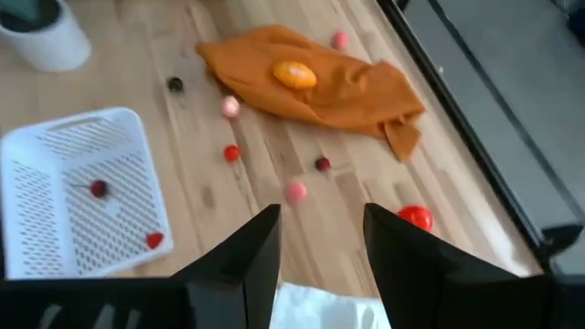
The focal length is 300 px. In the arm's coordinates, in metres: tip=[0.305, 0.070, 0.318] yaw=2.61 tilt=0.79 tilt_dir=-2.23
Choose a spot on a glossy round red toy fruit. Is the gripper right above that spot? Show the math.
Glossy round red toy fruit: at (415, 214)
Spot straight below the gripper: (273, 275)
Offset right in the picture ≈ 0.210 m
Offset up in the picture ≈ 0.087 m
Picture right, in the arm's axes = (cos(yaw), sin(yaw)) = (cos(2.61), sin(2.61)) = (-0.862, 0.507)
Picture up, in the arm's axes = (-sin(yaw), cos(yaw)) = (-0.507, -0.862)
Move = offset right * picture right + offset up * picture up = 0.210 * (-0.862, 0.507) + 0.087 * (-0.507, -0.862) = (-0.225, 0.031) m
New position = tip + move = (0.305, 0.070) + (-0.225, 0.031) = (0.080, 0.101) m
Distance to move = sqrt((-0.225)^2 + 0.031^2) = 0.227 m
Lined up (within 0.02 m)? 0.227 >= 0.02, so no
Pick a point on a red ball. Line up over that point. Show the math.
Red ball: at (232, 150)
Spot straight below the gripper: (273, 275)
Offset right in the picture ≈ -0.070 m
Offset up in the picture ≈ 0.178 m
Picture right, in the arm's axes = (cos(yaw), sin(yaw)) = (cos(2.61), sin(2.61)) = (-0.862, 0.507)
Picture up, in the arm's axes = (-sin(yaw), cos(yaw)) = (-0.507, -0.862)
Move = offset right * picture right + offset up * picture up = -0.070 * (-0.862, 0.507) + 0.178 * (-0.507, -0.862) = (-0.030, -0.189) m
New position = tip + move = (0.305, 0.070) + (-0.030, -0.189) = (0.275, -0.119) m
Distance to move = sqrt((-0.030)^2 + (-0.189)^2) = 0.191 m
Lined up before moving (within 0.02 m)? 0.191 >= 0.02, so no
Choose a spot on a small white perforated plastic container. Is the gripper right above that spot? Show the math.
Small white perforated plastic container: at (74, 233)
Spot straight below the gripper: (273, 275)
Offset right in the picture ≈ -0.264 m
Offset up in the picture ≈ 0.047 m
Picture right, in the arm's axes = (cos(yaw), sin(yaw)) = (cos(2.61), sin(2.61)) = (-0.862, 0.507)
Picture up, in the arm's axes = (-sin(yaw), cos(yaw)) = (-0.507, -0.862)
Move = offset right * picture right + offset up * picture up = -0.264 * (-0.862, 0.507) + 0.047 * (-0.507, -0.862) = (0.204, -0.174) m
New position = tip + move = (0.305, 0.070) + (0.204, -0.174) = (0.509, -0.104) m
Distance to move = sqrt(0.204^2 + (-0.174)^2) = 0.268 m
Lined up (within 0.02 m)? 0.268 >= 0.02, so no
